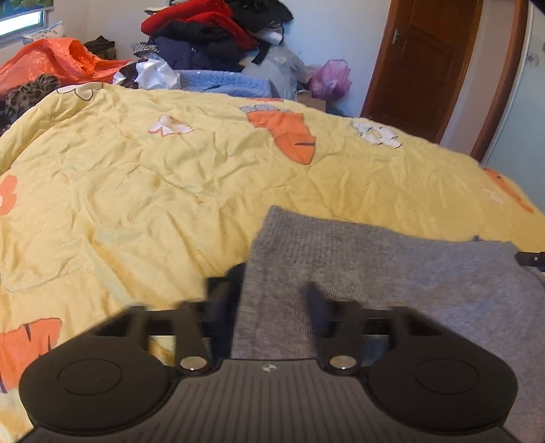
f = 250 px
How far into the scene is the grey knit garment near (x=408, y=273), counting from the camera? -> ~17.4 cm
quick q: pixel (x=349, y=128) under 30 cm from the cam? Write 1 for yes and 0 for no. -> 0
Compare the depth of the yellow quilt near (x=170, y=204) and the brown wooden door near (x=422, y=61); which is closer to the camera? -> The yellow quilt
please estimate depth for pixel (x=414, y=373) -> ~5.0 cm
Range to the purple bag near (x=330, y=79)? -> ~155.0 cm
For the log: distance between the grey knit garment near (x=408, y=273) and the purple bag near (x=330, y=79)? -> ~177.9 cm
